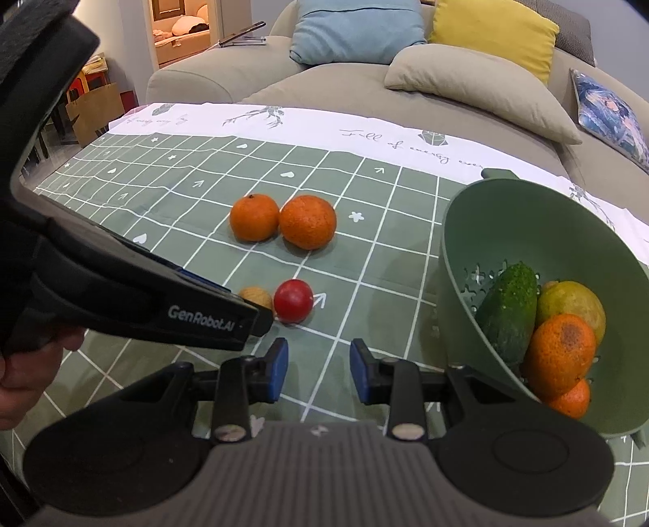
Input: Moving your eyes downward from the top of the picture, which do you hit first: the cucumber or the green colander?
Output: the green colander
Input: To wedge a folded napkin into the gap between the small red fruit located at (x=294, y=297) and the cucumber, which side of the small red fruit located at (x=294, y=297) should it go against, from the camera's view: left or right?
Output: right
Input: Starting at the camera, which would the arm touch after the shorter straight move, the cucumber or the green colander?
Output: the cucumber
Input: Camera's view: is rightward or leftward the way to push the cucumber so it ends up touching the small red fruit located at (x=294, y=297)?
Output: leftward
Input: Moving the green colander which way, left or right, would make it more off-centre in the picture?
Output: right
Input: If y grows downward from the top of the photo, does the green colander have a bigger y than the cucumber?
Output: no
